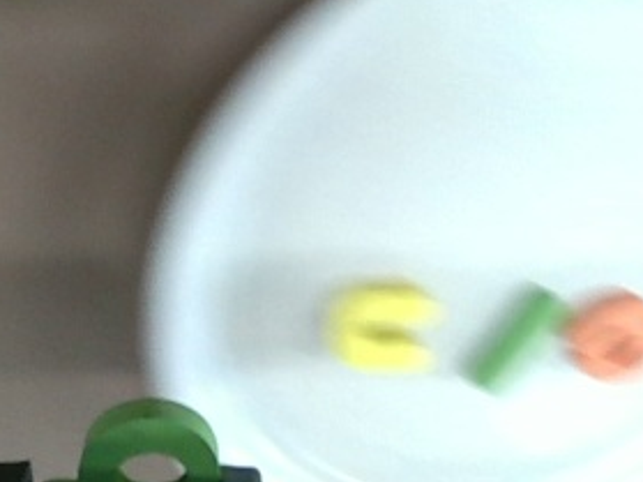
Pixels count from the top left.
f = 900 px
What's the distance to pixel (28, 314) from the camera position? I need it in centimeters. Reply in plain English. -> The distance from the camera to pixel (28, 314) is 22.4 centimeters.
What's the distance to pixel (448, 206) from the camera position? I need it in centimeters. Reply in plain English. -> The distance from the camera to pixel (448, 206) is 23.2 centimeters.
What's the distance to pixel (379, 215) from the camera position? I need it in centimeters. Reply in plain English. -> The distance from the camera to pixel (379, 215) is 22.8 centimeters.
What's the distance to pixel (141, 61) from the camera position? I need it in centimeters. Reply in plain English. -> The distance from the camera to pixel (141, 61) is 20.1 centimeters.
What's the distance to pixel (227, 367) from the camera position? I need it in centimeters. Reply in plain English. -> The distance from the camera to pixel (227, 367) is 22.9 centimeters.
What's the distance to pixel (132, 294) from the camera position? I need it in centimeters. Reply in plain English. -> The distance from the camera to pixel (132, 294) is 22.8 centimeters.
